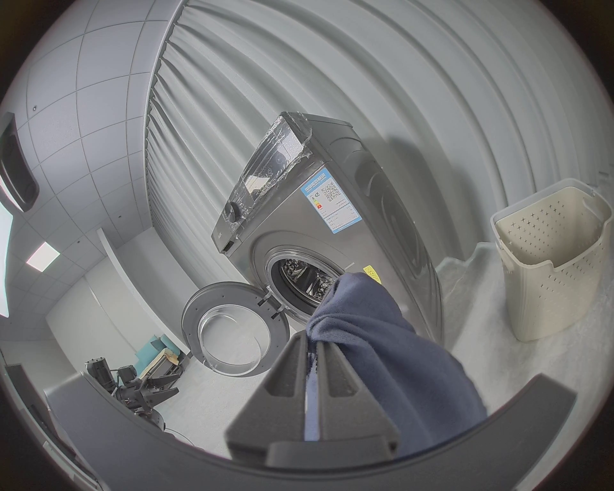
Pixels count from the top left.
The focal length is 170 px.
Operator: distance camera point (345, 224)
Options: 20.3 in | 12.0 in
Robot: 12.0 in
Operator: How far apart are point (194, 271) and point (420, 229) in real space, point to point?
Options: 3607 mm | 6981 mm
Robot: 3607 mm
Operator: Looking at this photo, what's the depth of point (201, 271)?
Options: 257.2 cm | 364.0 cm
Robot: 257.2 cm
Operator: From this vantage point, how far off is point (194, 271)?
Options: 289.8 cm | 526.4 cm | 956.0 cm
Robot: 289.8 cm
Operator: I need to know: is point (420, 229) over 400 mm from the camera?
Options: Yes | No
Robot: Yes
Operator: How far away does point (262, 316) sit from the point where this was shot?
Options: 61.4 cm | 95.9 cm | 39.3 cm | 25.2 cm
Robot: 61.4 cm
